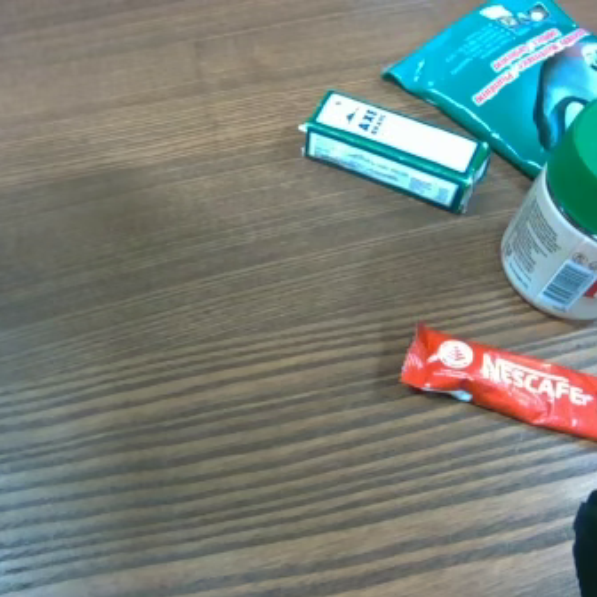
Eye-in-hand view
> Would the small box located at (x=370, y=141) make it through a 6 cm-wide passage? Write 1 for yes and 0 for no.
1
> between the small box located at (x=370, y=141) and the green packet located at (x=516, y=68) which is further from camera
green packet
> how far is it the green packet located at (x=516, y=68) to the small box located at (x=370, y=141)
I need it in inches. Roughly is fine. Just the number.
5
